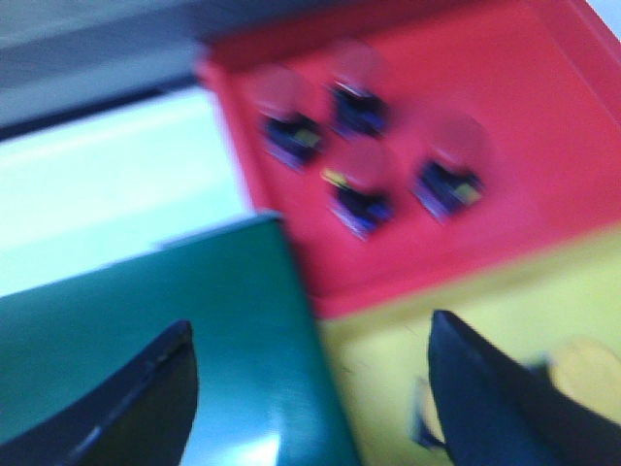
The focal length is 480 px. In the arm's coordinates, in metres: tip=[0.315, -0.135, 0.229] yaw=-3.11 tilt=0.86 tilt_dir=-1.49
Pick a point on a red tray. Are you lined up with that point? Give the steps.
Red tray: at (531, 67)
Where the gripper would land if lowered straight down: (336, 421)
Error right in the picture ≈ 0.179 m
Error up in the picture ≈ 0.288 m
Picture right, in the arm's axes = (cos(yaw), sin(yaw)) = (cos(-3.11), sin(-3.11)) = (-1.000, -0.032)
Picture up, in the arm's axes = (-sin(yaw), cos(yaw)) = (0.032, -1.000)
Move = error right × picture right + error up × picture up = 0.179 × (-1.000, -0.032) + 0.288 × (0.032, -1.000) = (-0.170, -0.294) m
Goal = tip + move = (0.315, -0.135) + (-0.170, -0.294) = (0.145, -0.429) m
Length of the move = √((-0.170)² + (-0.294)²) = 0.340 m
Lined up (within 0.02 m)? 0.340 ≥ 0.02, so no
